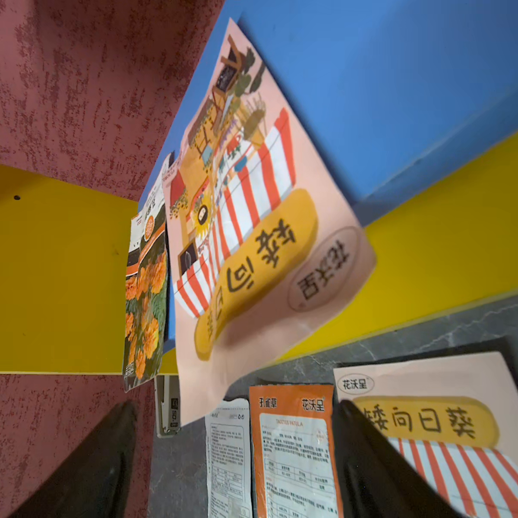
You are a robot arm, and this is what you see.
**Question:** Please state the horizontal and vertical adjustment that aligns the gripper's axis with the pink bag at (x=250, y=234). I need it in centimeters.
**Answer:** right: 0.7, then up: 4.5

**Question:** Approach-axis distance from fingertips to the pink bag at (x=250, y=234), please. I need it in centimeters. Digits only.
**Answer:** 3.8

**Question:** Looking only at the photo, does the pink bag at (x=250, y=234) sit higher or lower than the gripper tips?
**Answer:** higher

